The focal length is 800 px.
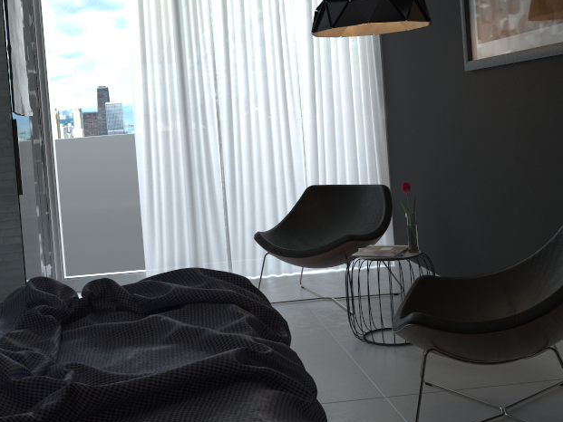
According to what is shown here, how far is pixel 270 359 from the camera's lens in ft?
6.89

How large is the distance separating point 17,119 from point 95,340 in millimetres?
2588

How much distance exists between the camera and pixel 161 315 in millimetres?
2462

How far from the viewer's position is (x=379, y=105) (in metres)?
5.94

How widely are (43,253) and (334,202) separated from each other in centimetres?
199

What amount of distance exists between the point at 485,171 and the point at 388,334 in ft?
3.25

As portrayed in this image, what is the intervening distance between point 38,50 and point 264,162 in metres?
1.83

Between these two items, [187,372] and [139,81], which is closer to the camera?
[187,372]

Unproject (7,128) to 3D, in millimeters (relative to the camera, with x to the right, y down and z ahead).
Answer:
(-1564, -471, 4452)

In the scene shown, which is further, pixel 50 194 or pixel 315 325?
pixel 50 194

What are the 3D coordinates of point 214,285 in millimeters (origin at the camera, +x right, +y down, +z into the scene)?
(-230, 254, 2745)

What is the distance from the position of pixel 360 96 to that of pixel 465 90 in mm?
1529

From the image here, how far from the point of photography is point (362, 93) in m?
5.94

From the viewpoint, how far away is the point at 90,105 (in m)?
5.73

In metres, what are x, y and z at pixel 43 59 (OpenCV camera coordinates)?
(-1.71, -1.09, 5.58)

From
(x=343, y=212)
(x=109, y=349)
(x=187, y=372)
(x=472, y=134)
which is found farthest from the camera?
(x=343, y=212)

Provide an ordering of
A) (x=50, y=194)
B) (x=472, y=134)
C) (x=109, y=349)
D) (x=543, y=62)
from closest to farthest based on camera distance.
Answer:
(x=109, y=349), (x=543, y=62), (x=472, y=134), (x=50, y=194)

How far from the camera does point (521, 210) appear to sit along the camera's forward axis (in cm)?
392

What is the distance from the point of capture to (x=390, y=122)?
5862 mm

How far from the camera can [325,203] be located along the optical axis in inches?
213

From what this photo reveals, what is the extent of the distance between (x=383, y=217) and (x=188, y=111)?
1.68 metres

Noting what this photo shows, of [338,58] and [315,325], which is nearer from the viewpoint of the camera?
[315,325]

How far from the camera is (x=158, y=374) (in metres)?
1.89
